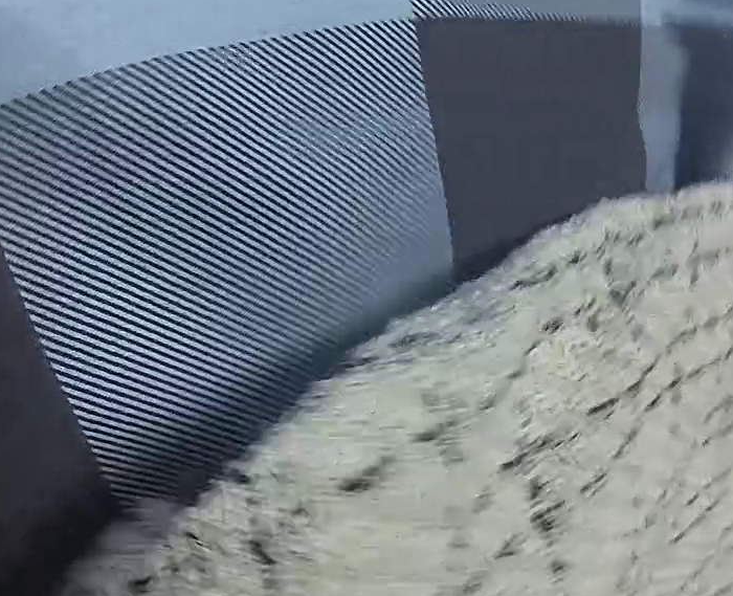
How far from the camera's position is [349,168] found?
0.293 ft

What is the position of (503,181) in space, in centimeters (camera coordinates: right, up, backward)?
(2.2, 2.0, -10.7)

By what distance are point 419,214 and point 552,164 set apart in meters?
0.033

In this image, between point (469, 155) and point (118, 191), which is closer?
point (118, 191)

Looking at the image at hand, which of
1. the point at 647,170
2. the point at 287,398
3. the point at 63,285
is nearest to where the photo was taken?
the point at 63,285

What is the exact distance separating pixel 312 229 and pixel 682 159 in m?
0.104

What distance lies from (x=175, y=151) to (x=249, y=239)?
0.051ft

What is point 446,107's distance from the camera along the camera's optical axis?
0.097 meters

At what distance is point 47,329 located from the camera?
6.8 cm

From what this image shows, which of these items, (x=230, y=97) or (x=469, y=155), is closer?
(x=230, y=97)

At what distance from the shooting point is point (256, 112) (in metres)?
0.079

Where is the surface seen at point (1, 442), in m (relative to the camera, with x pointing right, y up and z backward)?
(-0.043, -0.014, -0.066)

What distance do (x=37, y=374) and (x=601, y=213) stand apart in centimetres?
10.6

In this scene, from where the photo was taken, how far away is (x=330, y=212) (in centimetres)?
8.9

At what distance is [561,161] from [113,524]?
0.097 metres

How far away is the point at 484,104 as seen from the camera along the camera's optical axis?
0.102 m

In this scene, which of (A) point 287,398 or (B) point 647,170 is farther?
(B) point 647,170

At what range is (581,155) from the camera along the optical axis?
12.0cm

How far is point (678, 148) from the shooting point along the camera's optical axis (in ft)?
0.465

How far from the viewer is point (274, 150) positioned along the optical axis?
3.22 inches

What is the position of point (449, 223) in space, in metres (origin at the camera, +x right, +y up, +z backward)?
(0.013, 0.012, -0.102)

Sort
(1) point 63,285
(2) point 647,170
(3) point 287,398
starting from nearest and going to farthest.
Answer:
(1) point 63,285 → (3) point 287,398 → (2) point 647,170

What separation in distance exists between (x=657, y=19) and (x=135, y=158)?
0.382ft
